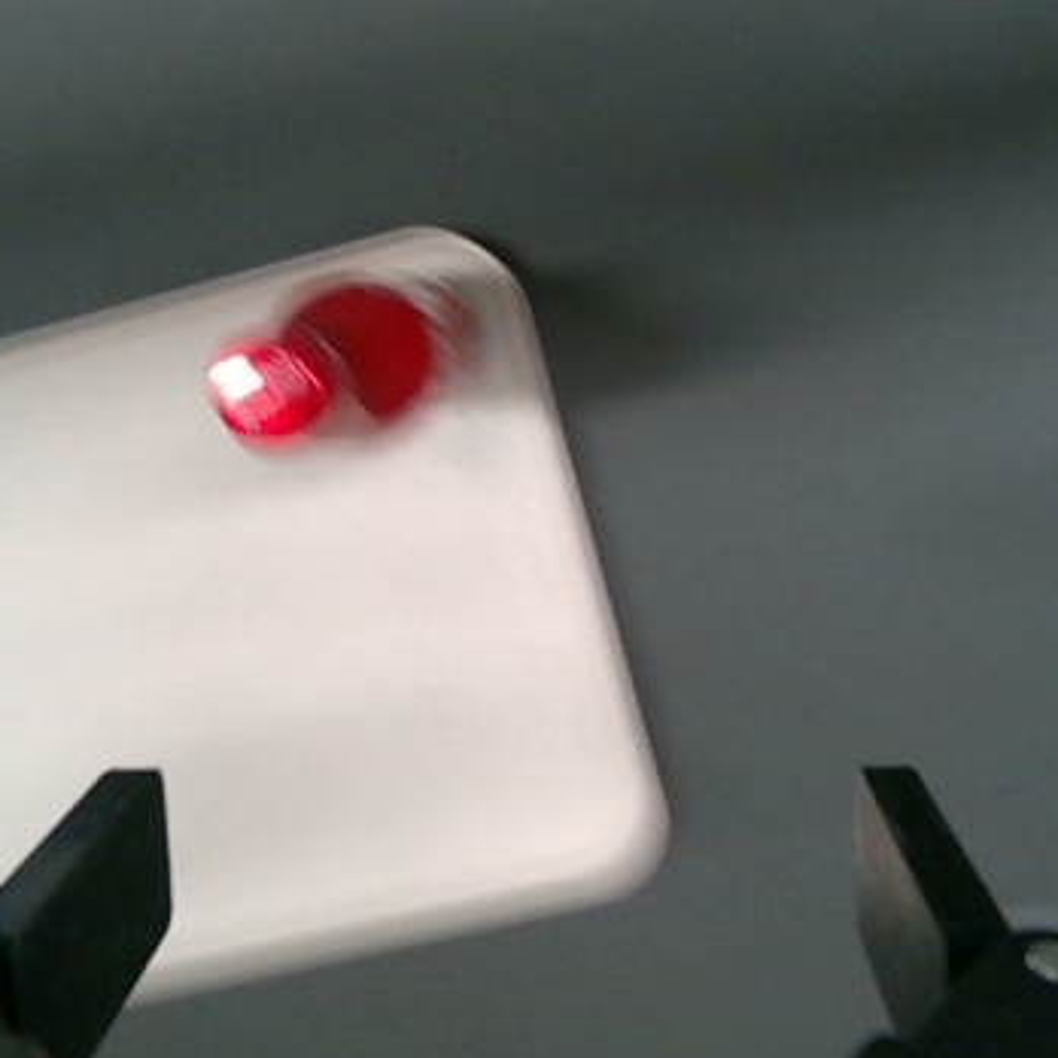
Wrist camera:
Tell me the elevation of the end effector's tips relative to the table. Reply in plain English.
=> The fingertips are 0.297 metres off the table.
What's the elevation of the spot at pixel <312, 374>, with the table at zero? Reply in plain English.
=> Relative to the table, the height of the spot at pixel <312, 374> is 0.167 metres.
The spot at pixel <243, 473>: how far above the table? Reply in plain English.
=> Measured up from the table, the spot at pixel <243, 473> is at 0.000 metres.
